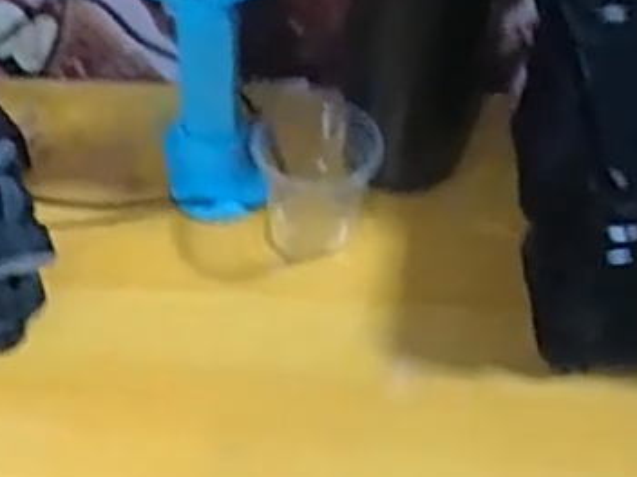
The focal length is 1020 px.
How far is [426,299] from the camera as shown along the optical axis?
0.547 m

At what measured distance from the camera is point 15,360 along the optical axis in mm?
495

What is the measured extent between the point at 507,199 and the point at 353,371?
0.505ft

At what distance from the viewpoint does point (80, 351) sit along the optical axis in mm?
504

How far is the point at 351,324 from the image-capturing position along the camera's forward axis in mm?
535

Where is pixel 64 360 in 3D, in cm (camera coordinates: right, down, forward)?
(-12.9, 6.2, 49.9)

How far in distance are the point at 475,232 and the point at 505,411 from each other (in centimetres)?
12.5

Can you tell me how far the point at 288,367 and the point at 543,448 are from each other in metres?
0.129

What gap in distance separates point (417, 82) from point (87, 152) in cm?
20.1

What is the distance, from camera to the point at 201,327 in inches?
20.75

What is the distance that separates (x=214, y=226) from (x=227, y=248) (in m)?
0.016

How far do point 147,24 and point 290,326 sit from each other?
0.243m

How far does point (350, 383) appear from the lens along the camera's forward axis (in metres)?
0.509

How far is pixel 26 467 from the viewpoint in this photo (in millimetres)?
457

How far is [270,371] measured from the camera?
1.686 feet

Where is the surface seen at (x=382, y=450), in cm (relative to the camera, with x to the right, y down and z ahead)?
(2.9, 10.2, 48.4)

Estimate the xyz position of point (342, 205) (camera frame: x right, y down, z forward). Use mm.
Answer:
(11, -17, 558)

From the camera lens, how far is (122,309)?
52.6 centimetres
